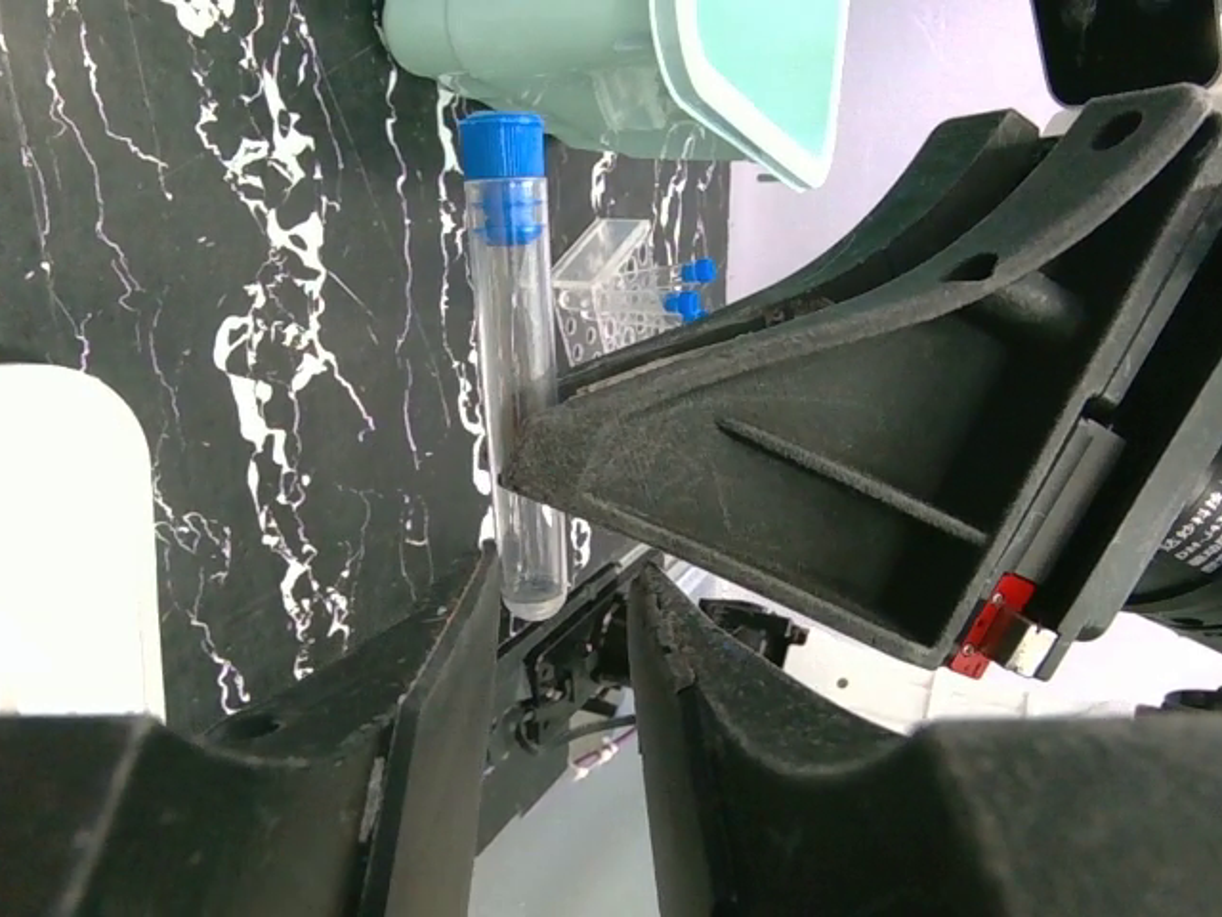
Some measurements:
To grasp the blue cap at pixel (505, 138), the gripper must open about 1.2 cm.
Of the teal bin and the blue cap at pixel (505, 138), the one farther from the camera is the teal bin.
